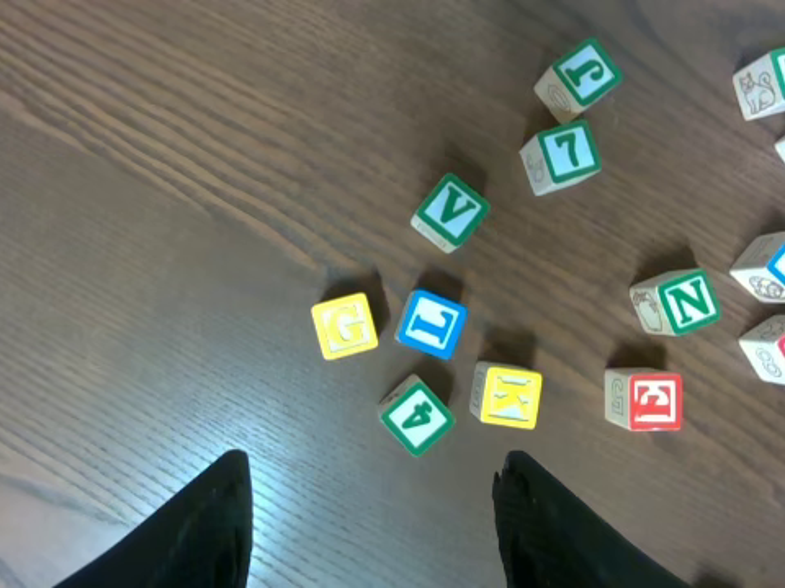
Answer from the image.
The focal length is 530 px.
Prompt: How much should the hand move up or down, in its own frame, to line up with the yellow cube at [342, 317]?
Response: It's 6.3 cm down in the gripper's frame.

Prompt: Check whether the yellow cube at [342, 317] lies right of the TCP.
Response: No.

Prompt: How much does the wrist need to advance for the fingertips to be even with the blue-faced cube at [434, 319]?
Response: About 17.8 cm, forward only.

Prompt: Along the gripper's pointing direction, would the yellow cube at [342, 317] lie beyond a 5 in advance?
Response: Yes.

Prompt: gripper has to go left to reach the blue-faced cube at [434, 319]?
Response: No.

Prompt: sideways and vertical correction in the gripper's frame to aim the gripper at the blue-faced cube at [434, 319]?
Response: It's 3.4 cm right and 6.5 cm down.

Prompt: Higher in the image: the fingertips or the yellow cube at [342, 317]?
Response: The yellow cube at [342, 317] is higher in the image.

